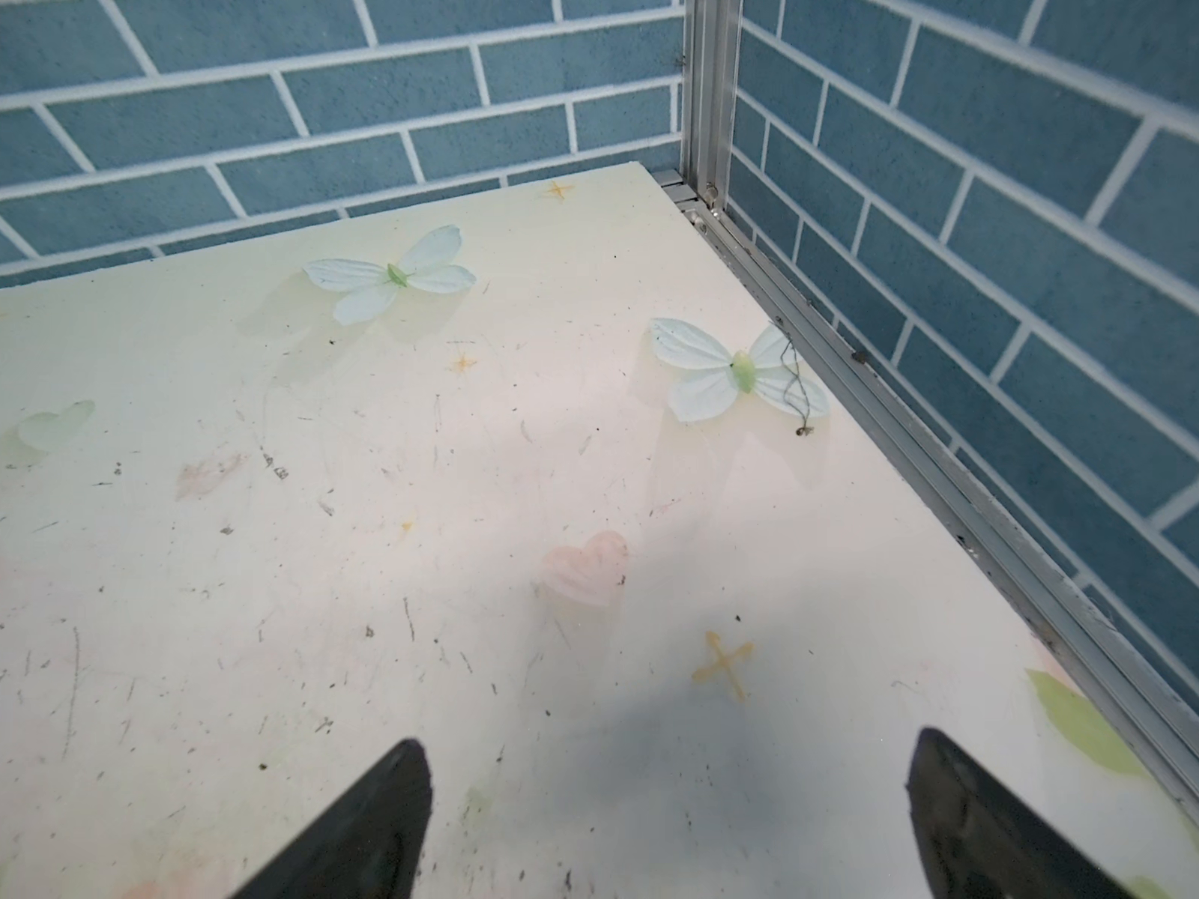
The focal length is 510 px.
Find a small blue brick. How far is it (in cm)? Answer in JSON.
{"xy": [421, 85], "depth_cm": 35.8}
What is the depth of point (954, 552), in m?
0.223
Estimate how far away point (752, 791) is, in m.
0.171
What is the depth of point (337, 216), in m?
0.394
